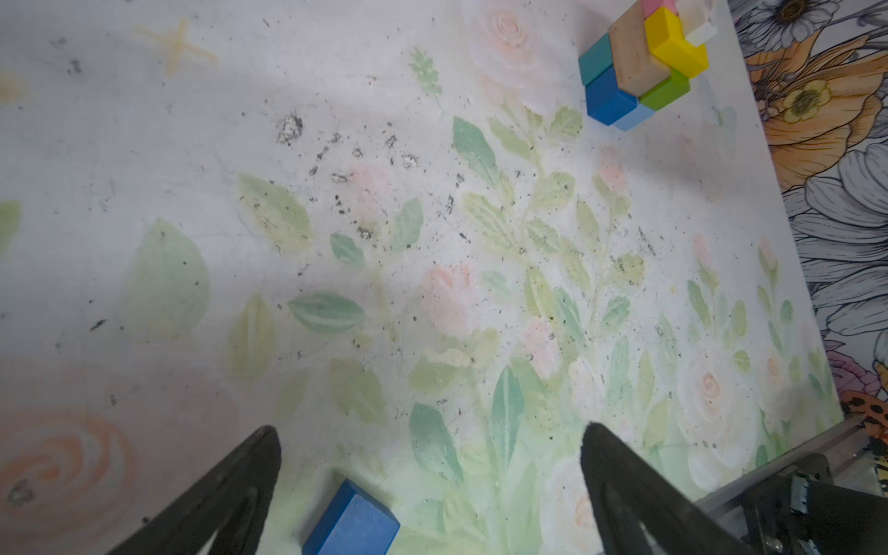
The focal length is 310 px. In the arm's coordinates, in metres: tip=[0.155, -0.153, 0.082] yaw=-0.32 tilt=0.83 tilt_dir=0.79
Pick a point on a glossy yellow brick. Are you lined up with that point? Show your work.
Glossy yellow brick: at (682, 56)
Where the gripper would land, going straight down: (364, 410)
Offset right in the image ≈ 0.230 m
Offset up in the image ≈ 0.245 m
Image right, in the arm's axes = (cos(yaw), sin(yaw)) = (cos(-0.32), sin(-0.32)) = (0.949, -0.315)
Image up, in the arm's axes = (-sin(yaw), cos(yaw)) = (0.315, 0.949)
Move = offset right · image right + offset up · image up = 0.230 · (0.949, -0.315) + 0.245 · (0.315, 0.949) = (0.295, 0.160) m
Target = tip + move = (0.155, -0.153) + (0.295, 0.160) = (0.450, 0.007) m
Length of the move = √(0.295² + 0.160²) = 0.336 m
Lined up (within 0.02 m)? 0.336 ≥ 0.02, so no
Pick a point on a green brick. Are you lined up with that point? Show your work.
Green brick: at (673, 87)
Where the gripper would land, going straight down: (364, 410)
Offset right in the image ≈ 0.244 m
Offset up in the image ≈ 0.236 m
Image right, in the arm's axes = (cos(yaw), sin(yaw)) = (cos(-0.32), sin(-0.32)) = (0.949, -0.315)
Image up, in the arm's axes = (-sin(yaw), cos(yaw)) = (0.315, 0.949)
Move = offset right · image right + offset up · image up = 0.244 · (0.949, -0.315) + 0.236 · (0.315, 0.949) = (0.306, 0.147) m
Target = tip + move = (0.155, -0.153) + (0.306, 0.147) = (0.461, -0.006) m
Length of the move = √(0.306² + 0.147²) = 0.339 m
Lined up (within 0.02 m)? 0.339 ≥ 0.02, so no
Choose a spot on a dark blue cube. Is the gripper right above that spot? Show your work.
Dark blue cube: at (612, 102)
Where the gripper would land, going straight down: (364, 410)
Offset right in the image ≈ 0.209 m
Offset up in the image ≈ 0.234 m
Image right, in the arm's axes = (cos(yaw), sin(yaw)) = (cos(-0.32), sin(-0.32)) = (0.949, -0.315)
Image up, in the arm's axes = (-sin(yaw), cos(yaw)) = (0.315, 0.949)
Move = offset right · image right + offset up · image up = 0.209 · (0.949, -0.315) + 0.234 · (0.315, 0.949) = (0.272, 0.156) m
Target = tip + move = (0.155, -0.153) + (0.272, 0.156) = (0.427, 0.003) m
Length of the move = √(0.272² + 0.156²) = 0.314 m
Lined up (within 0.02 m)? 0.314 ≥ 0.02, so no
